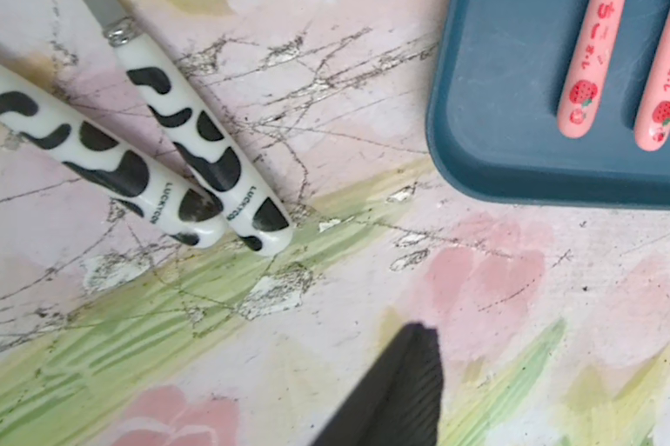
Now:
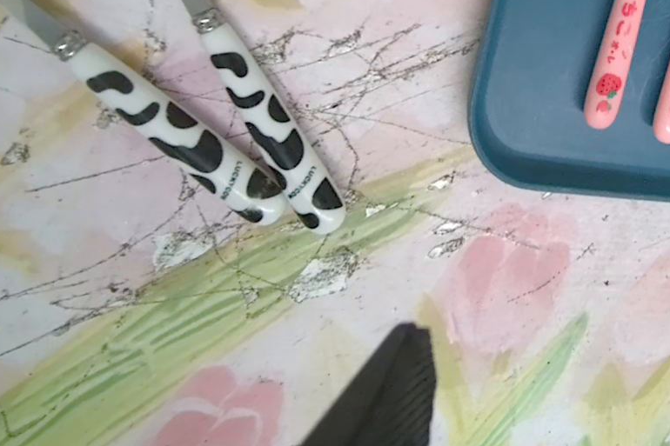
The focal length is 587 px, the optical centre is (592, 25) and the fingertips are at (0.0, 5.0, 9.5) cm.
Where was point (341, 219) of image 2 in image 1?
[289, 237]
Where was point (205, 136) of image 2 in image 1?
[128, 157]
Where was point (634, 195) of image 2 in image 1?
[613, 203]
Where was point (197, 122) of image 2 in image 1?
[119, 141]
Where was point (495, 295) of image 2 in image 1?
[465, 305]
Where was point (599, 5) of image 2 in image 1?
[573, 5]
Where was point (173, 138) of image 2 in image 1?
[90, 161]
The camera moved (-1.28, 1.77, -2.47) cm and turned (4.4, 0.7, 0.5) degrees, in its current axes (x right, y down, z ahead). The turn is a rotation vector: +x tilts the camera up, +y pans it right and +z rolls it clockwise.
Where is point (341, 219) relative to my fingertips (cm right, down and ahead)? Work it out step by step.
Match in image 1: (289, 237)
Lens distortion: small
With the camera's turn undone = (289, 237) rotated by (-4.4, -0.7, -0.5) degrees = (272, 294)
Shift in y = 294 - 219 = 75 px
Pixels from centre = 294 - 25 = 269 px
Depth = (focal length * move down - pixels from centre * move ahead) / shift = (587 * 1.77 - 269 * (-2.47)) / 75 = (1038.99 - (-664.43)) / 75 = 1703.42 / 75 = 22.7 cm
Right of the camera ≈ -9.7 cm
Down from the camera ≈ 7.1 cm
From the fingertips = (right, down, depth) - fingertips = (-9.7, 7.1, 22.7) - (0.0, 5.0, 9.5) = (-9.7, 2.1, 13.2) cm
Between the fingers? no
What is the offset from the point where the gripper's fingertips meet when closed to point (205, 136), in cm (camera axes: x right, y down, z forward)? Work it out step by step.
Match in image 1: (128, 157)
Lens distortion: small
With the camera's turn undone = (128, 157) rotated by (-4.4, -0.7, -0.5) degrees = (108, 211)
Shift in x = 108 - 205 = -97 px
Pixels from centre = 108 - 592 = -484 px
Depth = (focal length * move right - pixels from centre * move ahead) / shift = (587 * (-1.28) - (-484) * (-2.47)) / (-97) = (-751.36 - 1195.48) / (-97) = -1946.84 / (-97) = 20.1 cm
Right of the camera ≈ -13.3 cm
Down from the camera ≈ 3.6 cm
From the fingertips = (right, down, depth) - fingertips = (-13.3, 3.6, 20.1) - (0.0, 5.0, 9.5) = (-13.3, -1.4, 10.6) cm
Between the fingers? no
